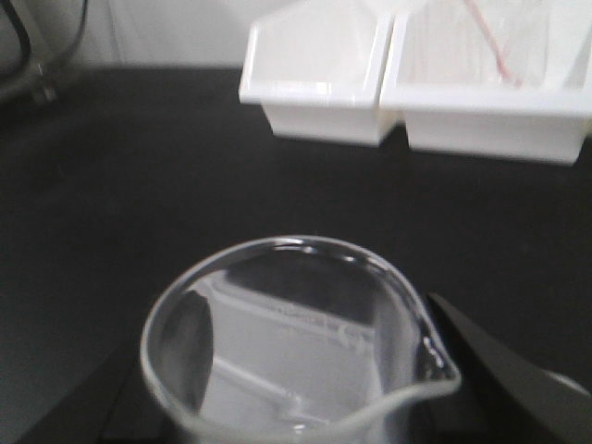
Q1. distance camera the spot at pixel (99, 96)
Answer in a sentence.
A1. The distance from the camera to the spot at pixel (99, 96) is 770 millimetres.

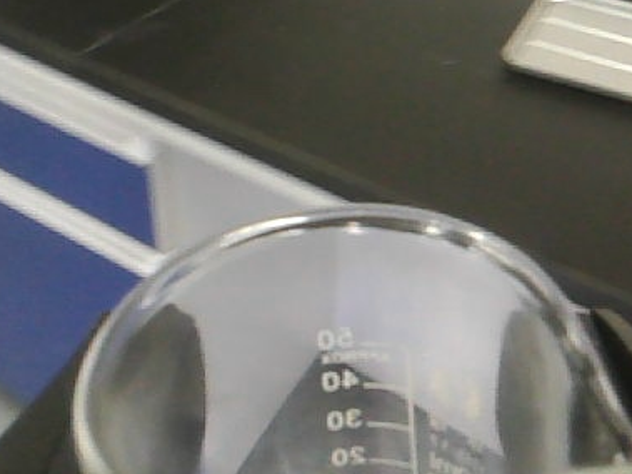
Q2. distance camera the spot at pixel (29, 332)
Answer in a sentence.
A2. The distance from the camera to the spot at pixel (29, 332) is 1075 millimetres.

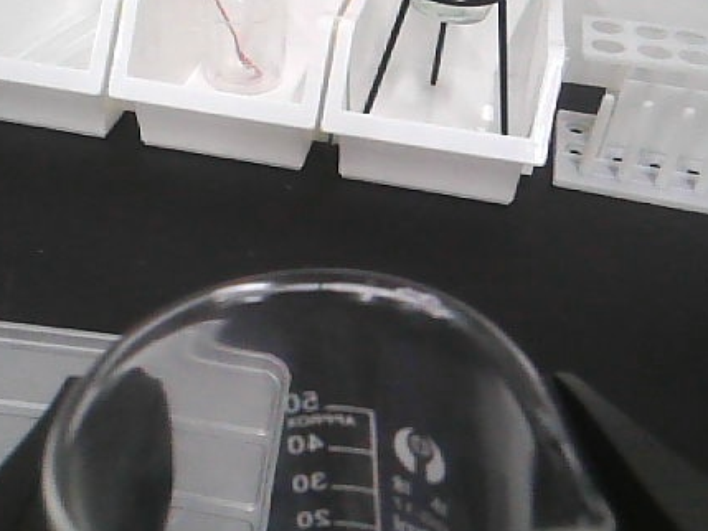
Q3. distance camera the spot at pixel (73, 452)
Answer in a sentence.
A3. The distance from the camera to the spot at pixel (73, 452) is 91 millimetres.

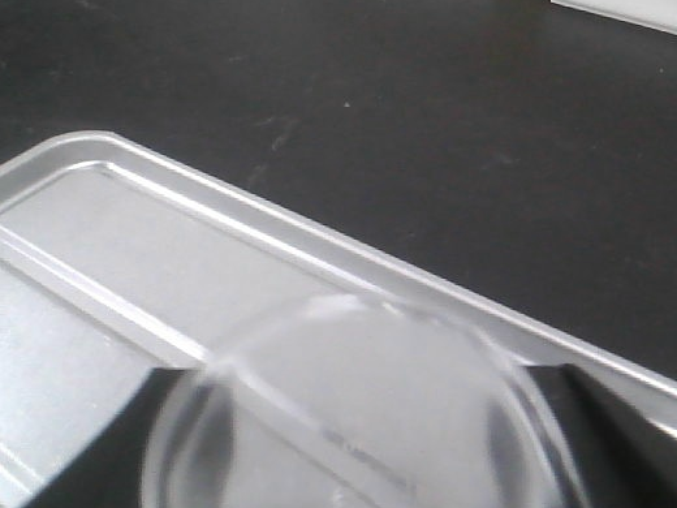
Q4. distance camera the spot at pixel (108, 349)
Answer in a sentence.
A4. The distance from the camera to the spot at pixel (108, 349) is 161 millimetres.

